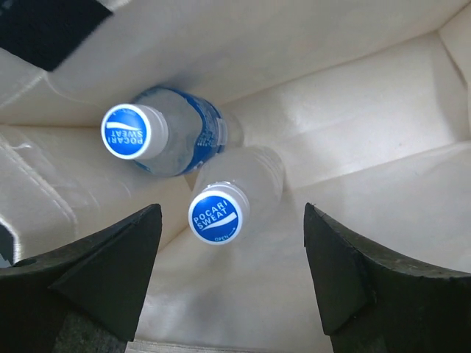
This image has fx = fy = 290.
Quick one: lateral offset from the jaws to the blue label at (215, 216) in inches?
0.3 in left

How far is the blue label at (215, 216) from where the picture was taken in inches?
5.9 in

